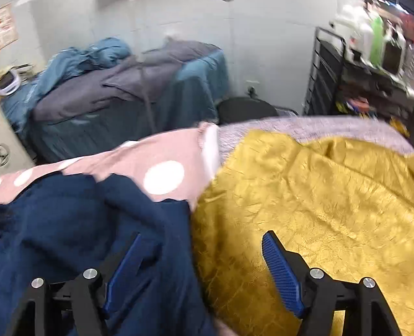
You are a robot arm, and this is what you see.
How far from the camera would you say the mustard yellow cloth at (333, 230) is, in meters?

approx. 0.152 meters

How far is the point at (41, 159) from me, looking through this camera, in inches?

approx. 52.5 inches

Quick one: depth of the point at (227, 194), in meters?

approx. 0.227 meters

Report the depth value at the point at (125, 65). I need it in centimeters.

approx. 77.4 centimeters

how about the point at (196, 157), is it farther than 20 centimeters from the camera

yes

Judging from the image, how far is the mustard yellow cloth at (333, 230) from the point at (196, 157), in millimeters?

approx. 281 millimeters

